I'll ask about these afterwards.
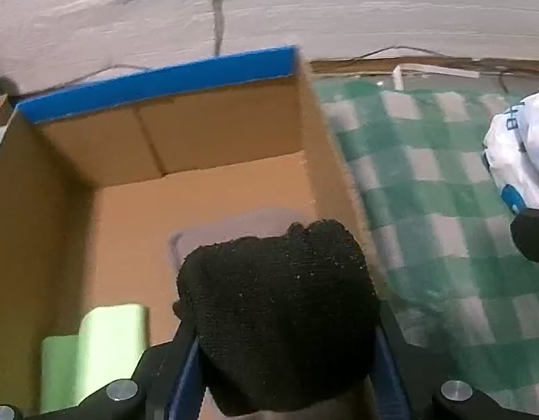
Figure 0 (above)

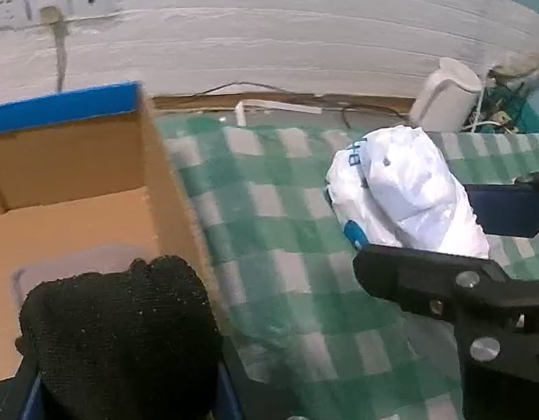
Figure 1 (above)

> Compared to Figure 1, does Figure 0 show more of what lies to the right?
no
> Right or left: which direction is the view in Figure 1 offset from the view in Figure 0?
right
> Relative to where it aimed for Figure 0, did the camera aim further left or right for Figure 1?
right
